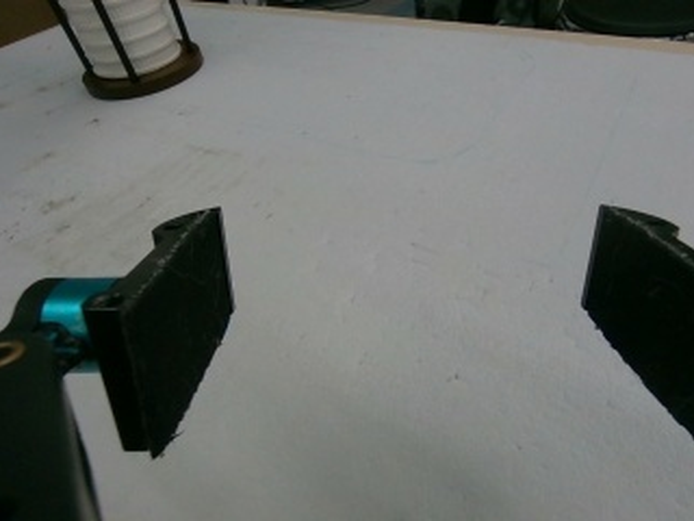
[request] Is the cup holder at (133, 70) further back in the scene than the surface at (339, 439)?
[reply] Yep
[request] Which one is more in the foreground, the surface at (510, 35) or the surface at (120, 231)?
[reply] The surface at (120, 231)
[request] Is the surface at (597, 109) nearer than 5 inches to the camera or not?
[reply] Nope
[request] What depth would a depth sensor at the camera report for the surface at (328, 202)? (Unit: inches)
[reply] 10 inches
